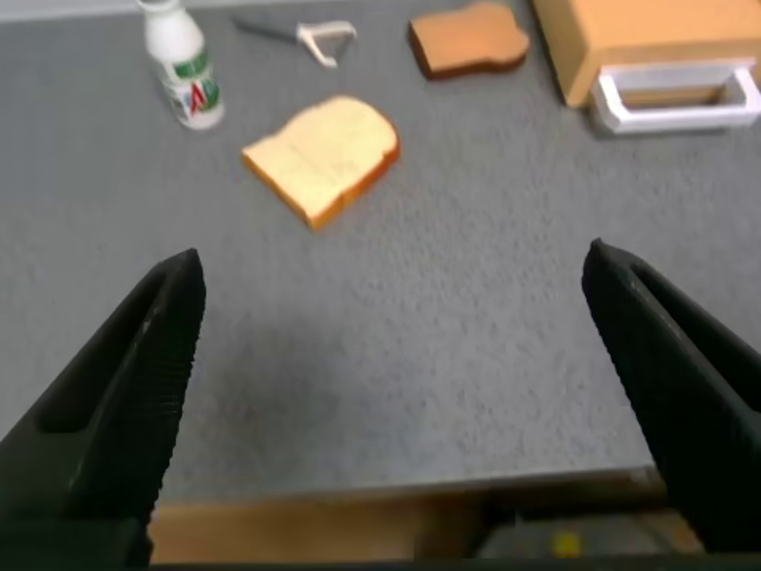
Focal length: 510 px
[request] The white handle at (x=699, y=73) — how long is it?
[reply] 15.2cm.
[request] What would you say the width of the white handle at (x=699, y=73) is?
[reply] Just about 6.3cm.
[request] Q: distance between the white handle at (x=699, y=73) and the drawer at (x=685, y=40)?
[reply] Just about 4.4cm.
